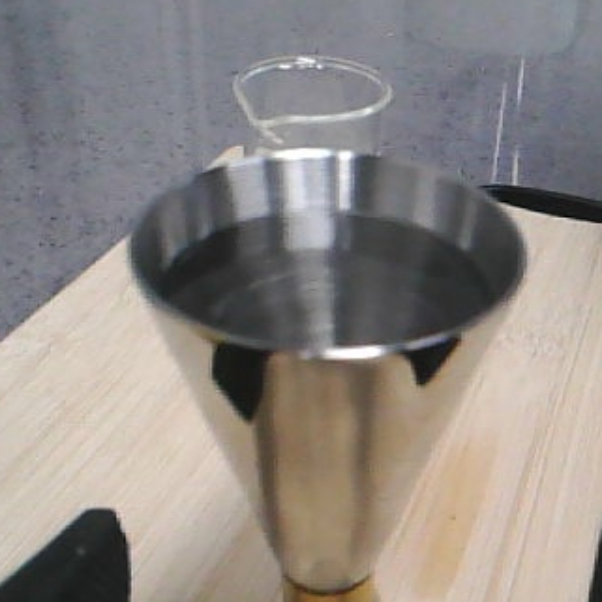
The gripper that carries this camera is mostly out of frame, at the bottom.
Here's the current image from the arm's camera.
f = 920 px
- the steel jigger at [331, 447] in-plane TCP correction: 0.4 cm to the left and 2.0 cm up
